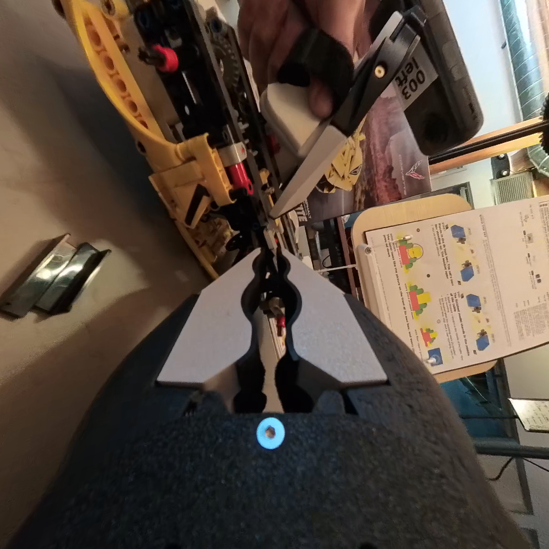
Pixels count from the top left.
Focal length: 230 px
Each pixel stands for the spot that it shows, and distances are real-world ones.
Euclidean pixel 408,91–pixel 313,19	10.0 centimetres
depth separation pixel 379,383 to pixel 313,19	7.6 centimetres
pixel 203,70 z distance from camera	9.6 centimetres
distance from pixel 379,383 to pixel 546,484	552.1 centimetres
farther from camera (pixel 546,484 vs pixel 163,317)	Pixel 546,484
depth at pixel 408,91	19.0 centimetres
